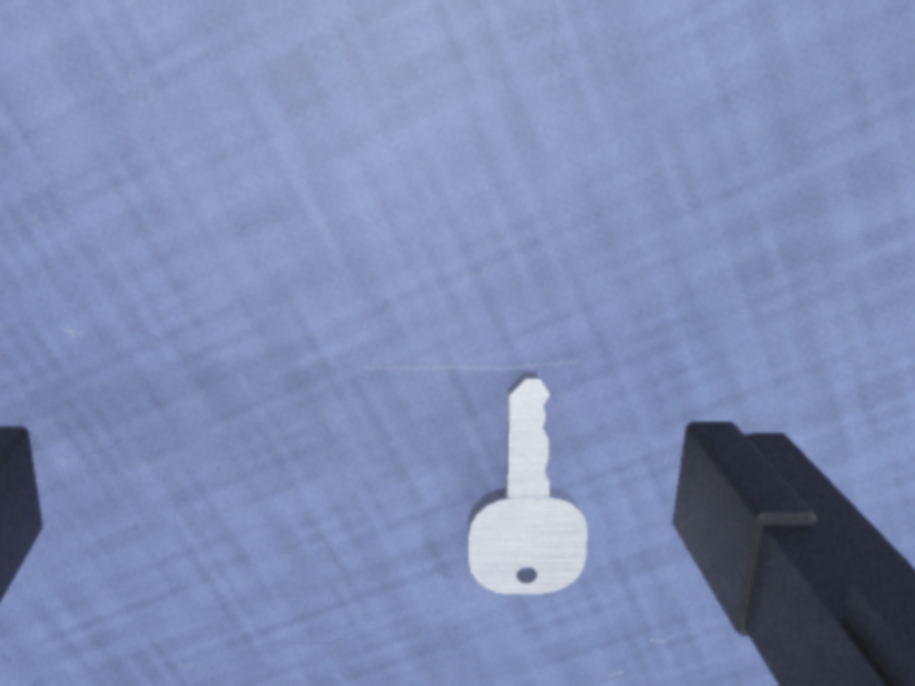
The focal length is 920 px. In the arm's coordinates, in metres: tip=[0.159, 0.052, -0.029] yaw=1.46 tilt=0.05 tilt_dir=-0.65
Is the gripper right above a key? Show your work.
Key: at (527, 509)
Where the gripper would land: (358, 415)
Offset right in the image ~ 0.031 m
Offset up in the image ~ -0.017 m
Image right, in the arm's axes = (cos(yaw), sin(yaw)) = (cos(1.46), sin(1.46)) = (0.111, 0.994)
Image up, in the arm's axes = (-sin(yaw), cos(yaw)) = (-0.994, 0.111)
Move = offset right * image right + offset up * image up = 0.031 * (0.111, 0.994) + (-0.017) * (-0.994, 0.111) = (0.020, 0.029) m
Goal = tip + move = (0.159, 0.052) + (0.020, 0.029) = (0.179, 0.081) m
Length of the move = sqrt(0.020**2 + 0.029**2) = 0.035 m
Lined up (within 0.02 m)? 0.035 >= 0.02, so no
